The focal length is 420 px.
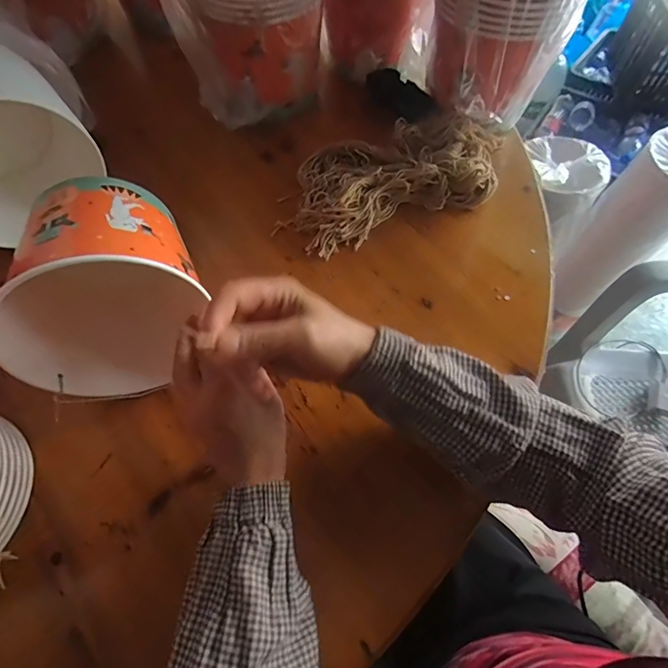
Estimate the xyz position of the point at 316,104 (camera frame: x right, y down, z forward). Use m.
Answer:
(-0.027, -0.352, 0.638)

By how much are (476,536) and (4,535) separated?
1.572 feet

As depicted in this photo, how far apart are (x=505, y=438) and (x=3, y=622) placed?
403 millimetres

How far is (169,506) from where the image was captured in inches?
14.12

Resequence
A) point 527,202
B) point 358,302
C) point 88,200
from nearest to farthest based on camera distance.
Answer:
point 88,200 < point 358,302 < point 527,202

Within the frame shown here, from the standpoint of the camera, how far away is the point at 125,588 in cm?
32.4

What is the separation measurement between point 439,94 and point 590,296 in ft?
2.692

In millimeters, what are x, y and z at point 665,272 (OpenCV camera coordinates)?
(523, -98, 656)

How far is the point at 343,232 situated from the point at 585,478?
336 mm

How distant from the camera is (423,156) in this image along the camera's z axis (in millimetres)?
541

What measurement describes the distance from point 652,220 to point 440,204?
2.226 ft

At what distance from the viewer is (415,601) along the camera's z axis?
1.095 feet

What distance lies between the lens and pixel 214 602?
0.265 meters

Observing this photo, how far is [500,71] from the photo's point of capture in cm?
48.9

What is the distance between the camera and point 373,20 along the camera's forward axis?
1.843ft

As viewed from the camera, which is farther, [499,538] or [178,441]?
[499,538]

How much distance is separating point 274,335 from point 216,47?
0.475 meters

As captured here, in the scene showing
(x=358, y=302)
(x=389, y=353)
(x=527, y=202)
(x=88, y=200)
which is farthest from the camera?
(x=527, y=202)

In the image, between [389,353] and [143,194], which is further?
[143,194]

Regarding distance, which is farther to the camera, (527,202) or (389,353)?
(527,202)

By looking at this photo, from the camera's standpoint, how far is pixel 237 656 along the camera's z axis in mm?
246

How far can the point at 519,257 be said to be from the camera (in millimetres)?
480

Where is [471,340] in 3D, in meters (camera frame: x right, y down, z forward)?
(0.142, 0.007, 0.429)
